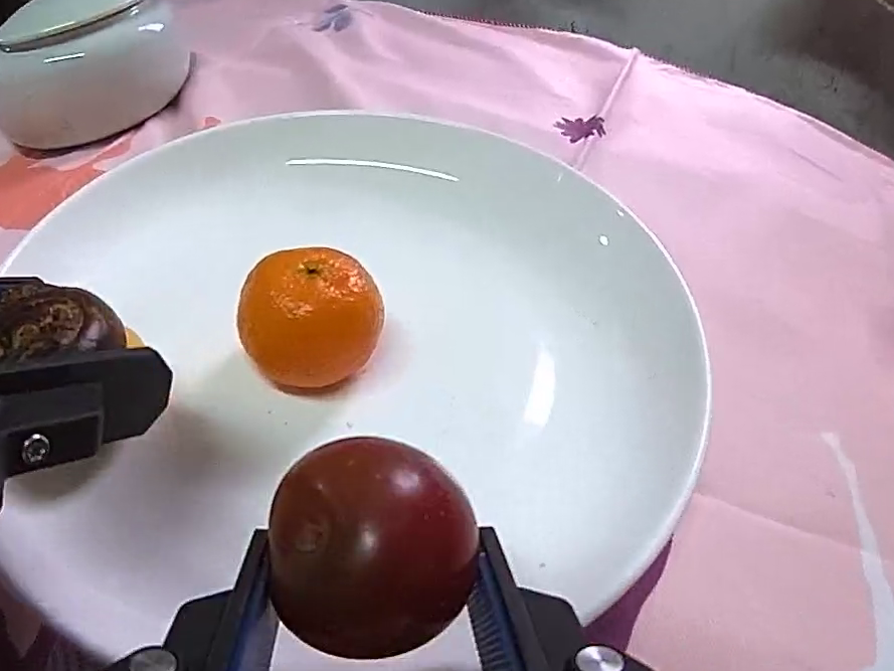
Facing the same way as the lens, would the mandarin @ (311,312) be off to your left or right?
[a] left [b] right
[a]
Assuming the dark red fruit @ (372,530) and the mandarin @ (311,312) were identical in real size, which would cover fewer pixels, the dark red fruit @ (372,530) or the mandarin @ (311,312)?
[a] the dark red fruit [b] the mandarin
[b]
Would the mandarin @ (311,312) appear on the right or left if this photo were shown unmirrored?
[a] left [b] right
[a]
